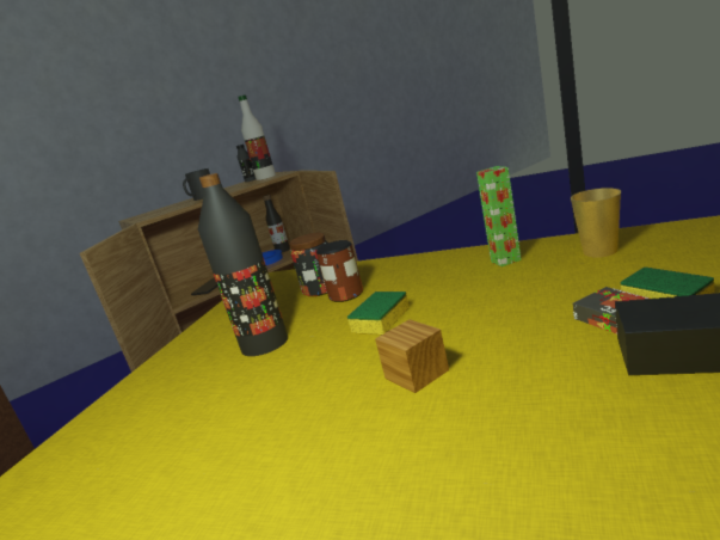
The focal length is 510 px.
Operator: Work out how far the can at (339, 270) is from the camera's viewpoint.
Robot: 99.3 centimeters.
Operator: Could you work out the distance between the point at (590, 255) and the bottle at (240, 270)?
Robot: 63.3 centimeters.
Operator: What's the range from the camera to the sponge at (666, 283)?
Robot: 71.7 centimeters.
